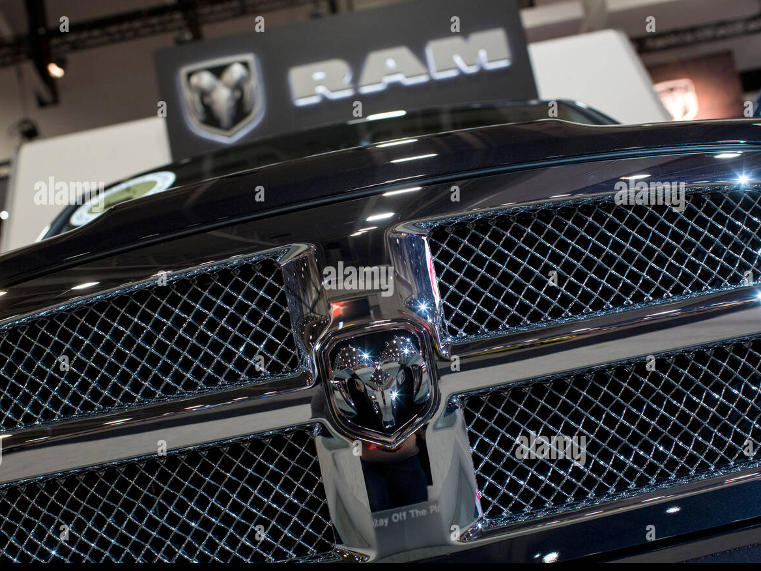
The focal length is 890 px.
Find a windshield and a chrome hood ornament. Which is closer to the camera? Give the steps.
Windshield: at (315, 144), depth ≈ 217.7 cm
Chrome hood ornament: at (380, 384), depth ≈ 135.7 cm
Compare the depths: 135.7 < 217.7
Answer: chrome hood ornament
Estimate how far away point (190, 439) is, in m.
1.395
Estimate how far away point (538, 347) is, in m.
1.402
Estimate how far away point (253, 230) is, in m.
1.407
